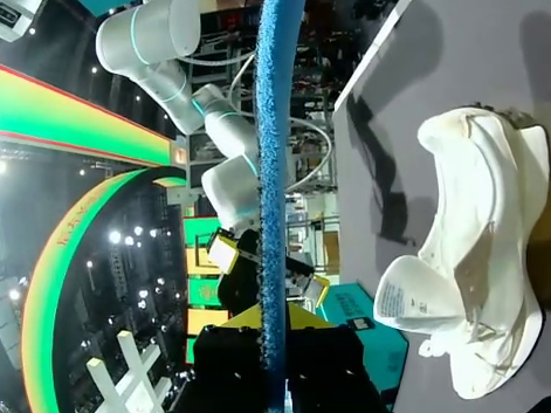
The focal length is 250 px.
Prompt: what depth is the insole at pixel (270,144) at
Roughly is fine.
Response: 7 centimetres from the camera.

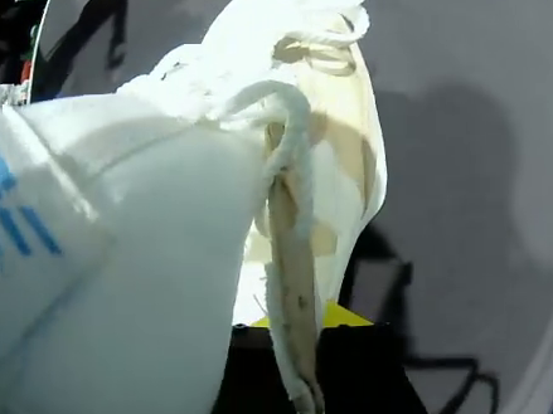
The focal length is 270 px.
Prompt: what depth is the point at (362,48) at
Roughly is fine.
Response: 17 centimetres from the camera.

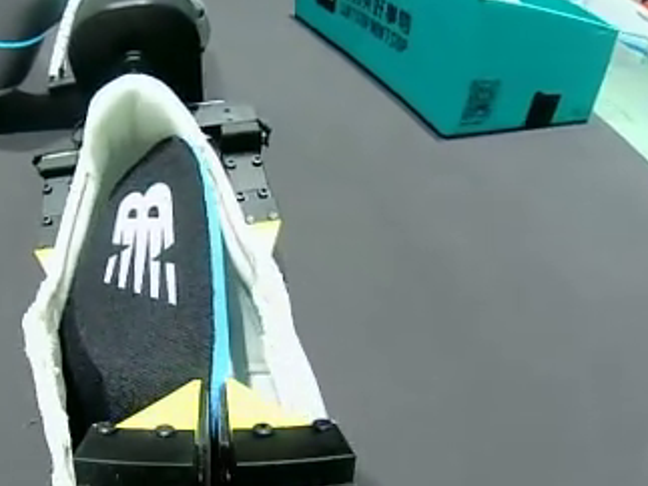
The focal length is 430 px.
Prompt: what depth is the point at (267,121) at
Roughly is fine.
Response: 37 centimetres from the camera.

